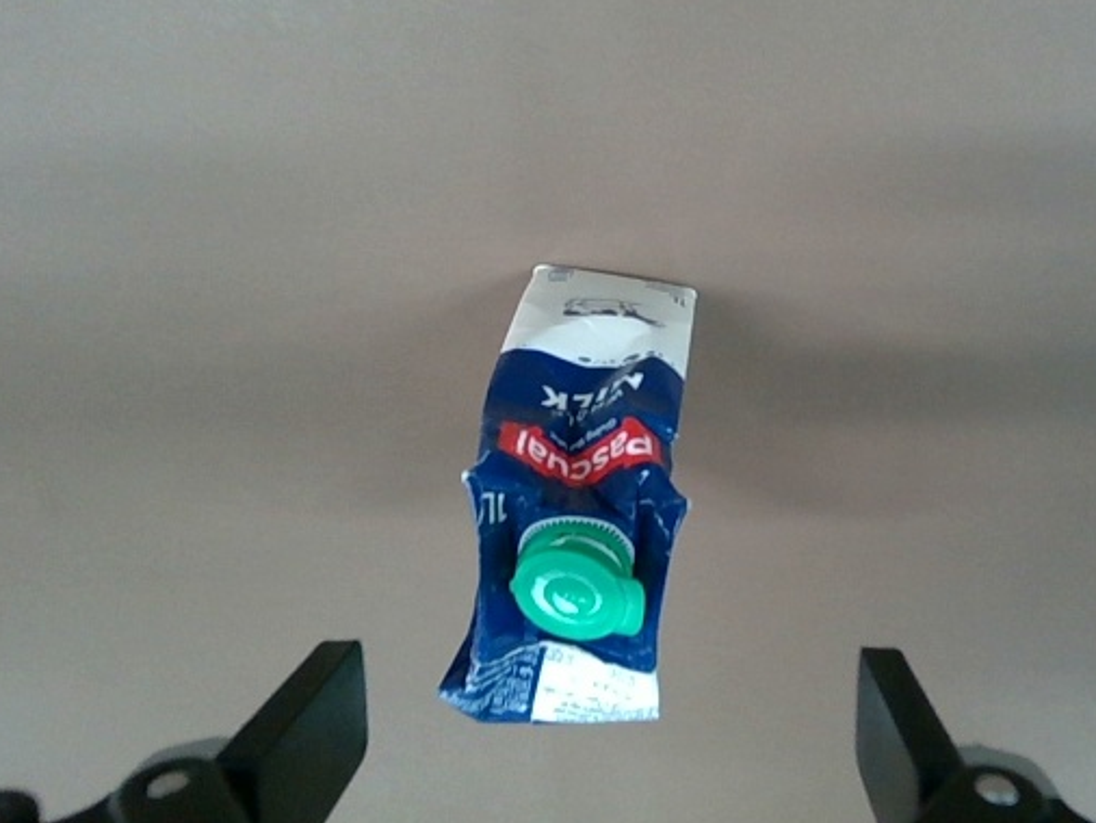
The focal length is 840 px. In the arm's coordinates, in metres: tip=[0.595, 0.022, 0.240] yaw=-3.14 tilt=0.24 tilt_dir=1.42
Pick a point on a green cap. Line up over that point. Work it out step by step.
Green cap: at (575, 588)
Going straight down, the gripper lands at: (639, 513)
Error right in the image: about -0.016 m
Error up in the image: about -0.014 m
Image right, in the arm's axes = (cos(yaw), sin(yaw)) = (cos(-3.14), sin(-3.14)) = (-1.000, -0.002)
Image up, in the arm's axes = (-sin(yaw), cos(yaw)) = (0.002, -1.000)
Move = error right * image right + error up * image up = -0.016 * (-1.000, -0.002) + (-0.014) * (0.002, -1.000) = (0.016, 0.014) m
Target = tip + move = (0.595, 0.022) + (0.016, 0.014) = (0.611, 0.036) m
Length of the move = sqrt(0.016^2 + 0.014^2) = 0.021 m
Lined up before moving (within 0.02 m)? 0.021 >= 0.02, so no
